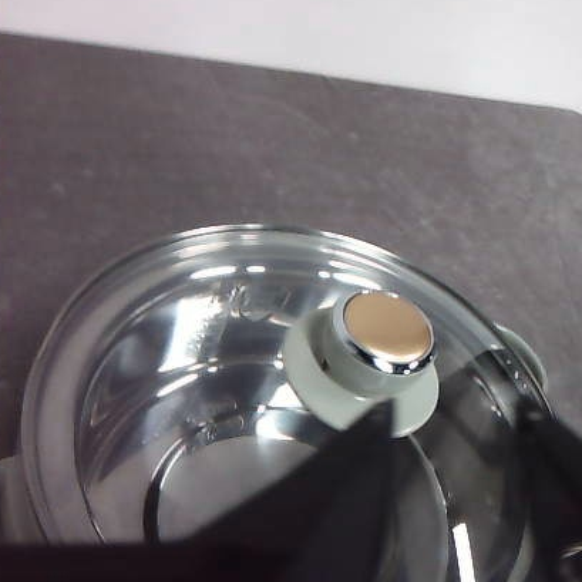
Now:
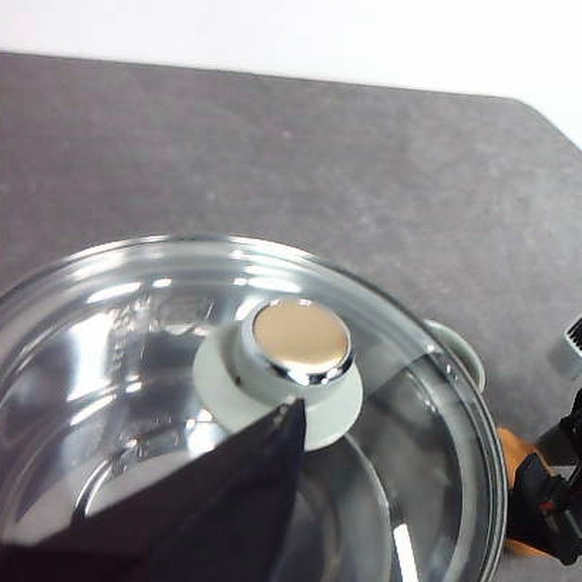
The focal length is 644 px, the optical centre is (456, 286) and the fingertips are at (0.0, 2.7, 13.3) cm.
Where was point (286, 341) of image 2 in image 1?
[374, 330]
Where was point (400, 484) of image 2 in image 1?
[458, 483]
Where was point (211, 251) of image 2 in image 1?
[299, 242]
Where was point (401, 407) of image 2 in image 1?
[465, 409]
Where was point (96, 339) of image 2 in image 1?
[189, 316]
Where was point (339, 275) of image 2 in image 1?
[412, 274]
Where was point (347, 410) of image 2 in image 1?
[425, 403]
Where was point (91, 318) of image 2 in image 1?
[185, 296]
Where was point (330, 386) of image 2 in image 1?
[411, 377]
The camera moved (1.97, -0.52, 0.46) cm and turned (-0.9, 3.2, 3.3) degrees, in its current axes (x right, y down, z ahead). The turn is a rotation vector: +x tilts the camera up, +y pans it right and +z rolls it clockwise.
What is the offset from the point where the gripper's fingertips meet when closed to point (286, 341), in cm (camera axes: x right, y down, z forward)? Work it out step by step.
Match in image 1: (374, 330)
Lens distortion: small
Without the rotation = (374, 330) rotated by (0.9, -3.2, -3.3) degrees = (340, 326)
Disparity in x = 340 - 286 = 54 px
Pixels from centre = 340 - 456 = -116 px
Depth = (focal length * move right - pixels from centre * move ahead) / disparity = (644 * 1.97 - (-116) * 0.46) / 54 = (1268.68 - (-53.36)) / 54 = 1322.04 / 54 = 24.5 cm
Right of the camera = (x - centre x) * depth / focal length = (286 - 456) * 24.5 / 644 = -6.5 cm
Down from the camera = (y - centre y) * depth / focal length = (341 - 286) * 24.5 / 644 = 2.1 cm
From the fingertips = (right, down, depth) - fingertips = (-6.5, 2.1, 24.5) - (0.0, 2.7, 13.3) = (-6.5, -0.6, 11.2) cm
Between the fingers? no
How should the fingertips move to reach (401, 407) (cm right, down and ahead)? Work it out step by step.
Match in image 1: (465, 409)
Lens distortion: small
Without the rotation = (465, 409) rotated by (0.9, -3.2, -3.3) degrees = (436, 399)
Disparity in x = 436 - 401 = 35 px
Pixels from centre = 436 - 456 = -20 px
Depth = (focal length * move right - pixels from centre * move ahead) / disparity = (644 * 1.97 - (-20) * 0.46) / 35 = (1268.68 - (-9.2)) / 35 = 1277.88 / 35 = 36.5 cm
Right of the camera = (x - centre x) * depth / focal length = (401 - 456) * 36.5 / 644 = -3.1 cm
Down from the camera = (y - centre y) * depth / focal length = (407 - 286) * 36.5 / 644 = 6.9 cm
From the fingertips = (right, down, depth) - fingertips = (-3.1, 6.9, 36.5) - (0.0, 2.7, 13.3) = (-3.1, 4.2, 23.2) cm
Between the fingers? no
